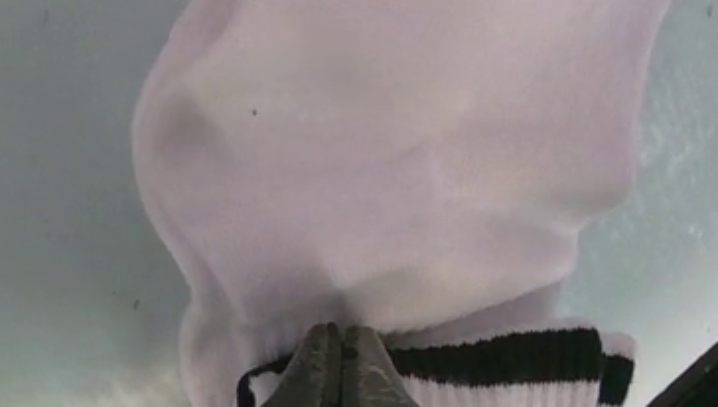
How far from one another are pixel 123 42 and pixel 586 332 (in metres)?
0.102

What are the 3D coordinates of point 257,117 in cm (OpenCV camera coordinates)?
(-1.6, -1.3, 13.3)

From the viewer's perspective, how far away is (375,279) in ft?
0.482

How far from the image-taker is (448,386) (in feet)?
0.506

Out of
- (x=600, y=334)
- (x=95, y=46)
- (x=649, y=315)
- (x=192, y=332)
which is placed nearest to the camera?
(x=95, y=46)

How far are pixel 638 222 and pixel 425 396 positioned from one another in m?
0.072

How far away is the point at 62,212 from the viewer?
0.428 ft

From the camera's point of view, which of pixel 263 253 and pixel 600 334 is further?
pixel 600 334

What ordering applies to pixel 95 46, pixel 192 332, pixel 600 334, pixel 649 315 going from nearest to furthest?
pixel 95 46
pixel 192 332
pixel 600 334
pixel 649 315

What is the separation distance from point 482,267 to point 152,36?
0.071 m

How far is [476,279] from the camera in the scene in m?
0.156

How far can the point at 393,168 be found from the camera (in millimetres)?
145

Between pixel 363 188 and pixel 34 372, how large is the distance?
62mm

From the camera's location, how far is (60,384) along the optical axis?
140 millimetres

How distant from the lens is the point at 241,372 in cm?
14.7

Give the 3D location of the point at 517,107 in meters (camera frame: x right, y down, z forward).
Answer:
(0.029, -0.017, 0.154)

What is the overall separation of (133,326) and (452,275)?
57 mm

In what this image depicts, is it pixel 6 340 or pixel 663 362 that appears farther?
pixel 663 362

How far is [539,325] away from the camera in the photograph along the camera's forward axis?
0.166 meters

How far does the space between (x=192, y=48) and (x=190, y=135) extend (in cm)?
1.3

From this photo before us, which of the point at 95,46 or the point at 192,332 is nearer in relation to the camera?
the point at 95,46

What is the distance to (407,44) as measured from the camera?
0.139 metres

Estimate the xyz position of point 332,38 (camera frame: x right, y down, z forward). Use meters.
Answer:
(-0.004, -0.026, 0.134)
